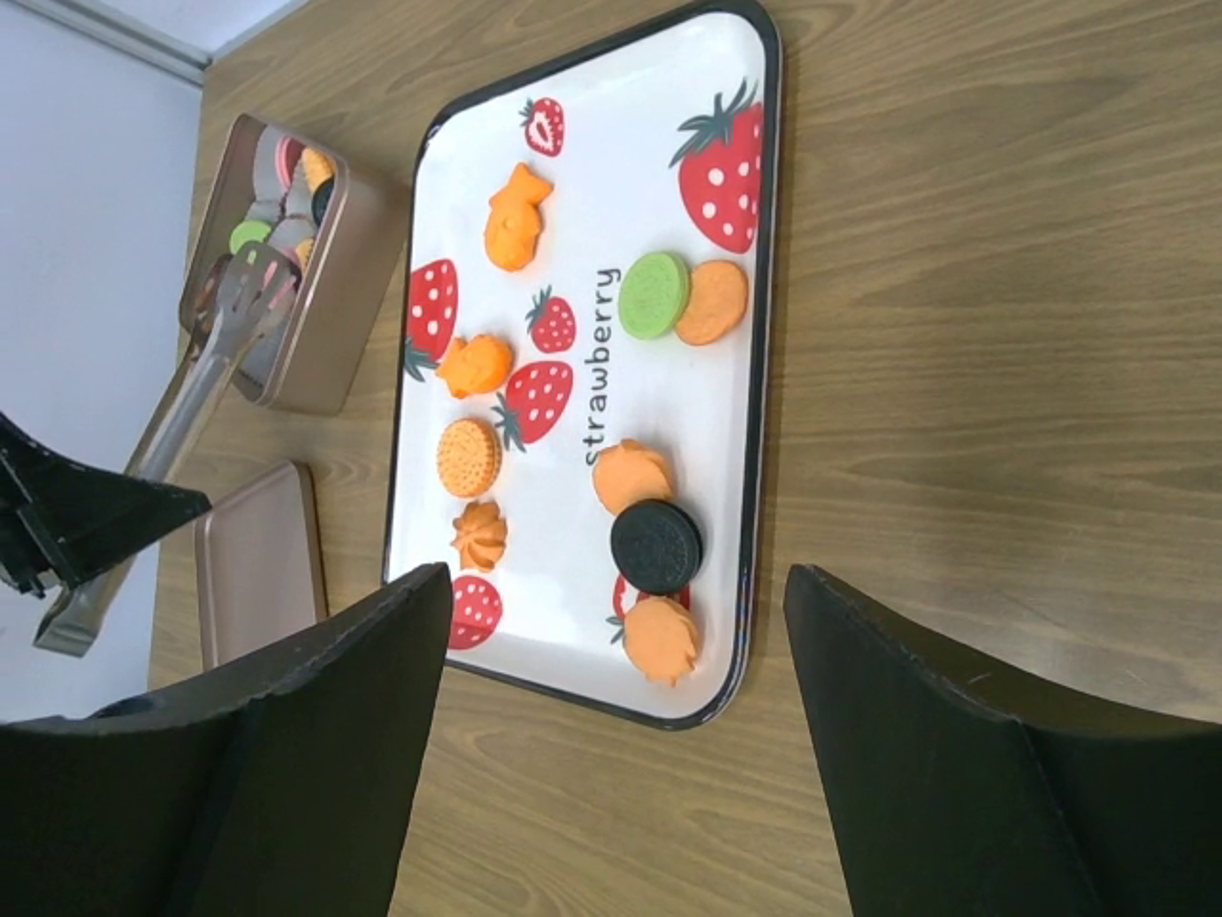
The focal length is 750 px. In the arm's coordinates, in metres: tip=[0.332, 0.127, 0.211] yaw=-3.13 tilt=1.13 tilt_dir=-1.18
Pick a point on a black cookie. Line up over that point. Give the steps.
Black cookie: pixel (655, 535)
Going straight down, the gripper lands at: (913, 544)
Offset right in the image ≈ -0.110 m
Offset up in the image ≈ 0.005 m
Image right, in the arm's axes = (cos(yaw), sin(yaw)) = (cos(-3.13), sin(-3.13)) = (-1.000, -0.012)
Image up, in the arm's axes = (-sin(yaw), cos(yaw)) = (0.012, -1.000)
Move = offset right · image right + offset up · image up = -0.110 · (-1.000, -0.012) + 0.005 · (0.012, -1.000) = (0.110, -0.004) m
Target = tip + move = (0.332, 0.127) + (0.110, -0.004) = (0.442, 0.123) m
Distance to move = √(0.110² + (-0.004)²) = 0.110 m
Lined up before the move (within 0.02 m)? 0.110 ≥ 0.02, so no
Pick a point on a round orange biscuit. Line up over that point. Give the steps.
Round orange biscuit: pixel (468, 449)
Going straight down, the gripper lands at: (913, 544)
Offset right in the image ≈ -0.252 m
Offset up in the image ≈ 0.058 m
Image right, in the arm's axes = (cos(yaw), sin(yaw)) = (cos(-3.13), sin(-3.13)) = (-1.000, -0.012)
Image up, in the arm's axes = (-sin(yaw), cos(yaw)) = (0.012, -1.000)
Move = offset right · image right + offset up · image up = -0.252 · (-1.000, -0.012) + 0.058 · (0.012, -1.000) = (0.253, -0.055) m
Target = tip + move = (0.332, 0.127) + (0.253, -0.055) = (0.585, 0.072) m
Distance to move = √(0.253² + (-0.055)²) = 0.259 m
Lined up before the move (within 0.02 m)? 0.259 ≥ 0.02, so no
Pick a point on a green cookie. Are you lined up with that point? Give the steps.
Green cookie: pixel (655, 287)
Going straight down, the gripper lands at: (913, 544)
Offset right in the image ≈ -0.115 m
Offset up in the image ≈ 0.128 m
Image right, in the arm's axes = (cos(yaw), sin(yaw)) = (cos(-3.13), sin(-3.13)) = (-1.000, -0.012)
Image up, in the arm's axes = (-sin(yaw), cos(yaw)) = (0.012, -1.000)
Move = offset right · image right + offset up · image up = -0.115 · (-1.000, -0.012) + 0.128 · (0.012, -1.000) = (0.117, -0.127) m
Target = tip + move = (0.332, 0.127) + (0.117, -0.127) = (0.449, 0.000) m
Distance to move = √(0.117² + (-0.127)²) = 0.173 m
Lined up (within 0.02 m)? 0.173 ≥ 0.02, so no
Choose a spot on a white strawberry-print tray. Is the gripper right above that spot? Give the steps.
White strawberry-print tray: pixel (646, 125)
Going straight down, the gripper lands at: (913, 544)
Offset right in the image ≈ -0.126 m
Offset up in the image ≈ 0.223 m
Image right, in the arm's axes = (cos(yaw), sin(yaw)) = (cos(-3.13), sin(-3.13)) = (-1.000, -0.012)
Image up, in the arm's axes = (-sin(yaw), cos(yaw)) = (0.012, -1.000)
Move = offset right · image right + offset up · image up = -0.126 · (-1.000, -0.012) + 0.223 · (0.012, -1.000) = (0.129, -0.221) m
Target = tip + move = (0.332, 0.127) + (0.129, -0.221) = (0.461, -0.094) m
Distance to move = √(0.129² + (-0.221)²) = 0.256 m
Lined up (within 0.02 m)? 0.256 ≥ 0.02, so no
